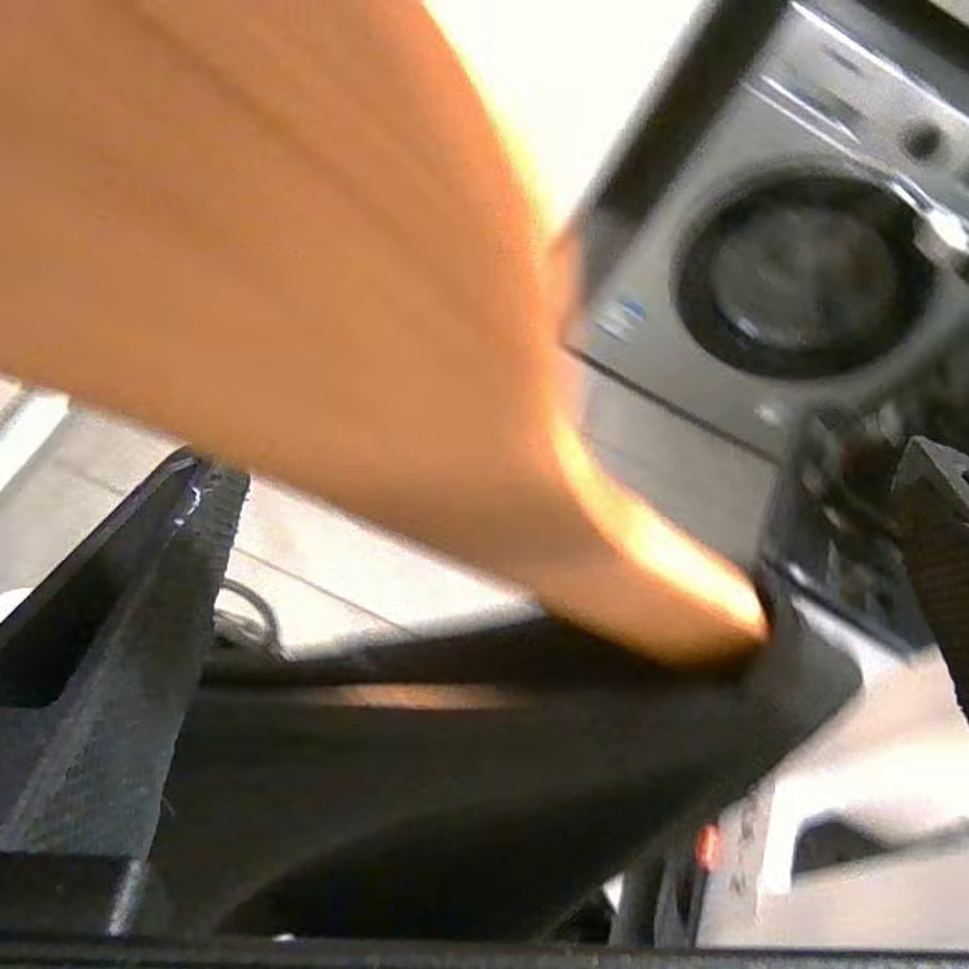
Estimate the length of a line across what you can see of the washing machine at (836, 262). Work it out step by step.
Real span ≈ 75.2 cm
Edges: (720, 433), (968, 71)
Apparent span = √((968 − 720)² + (433 − 71)²) = 439 px
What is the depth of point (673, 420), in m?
1.795
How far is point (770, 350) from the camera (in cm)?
155.9
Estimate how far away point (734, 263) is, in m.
1.465
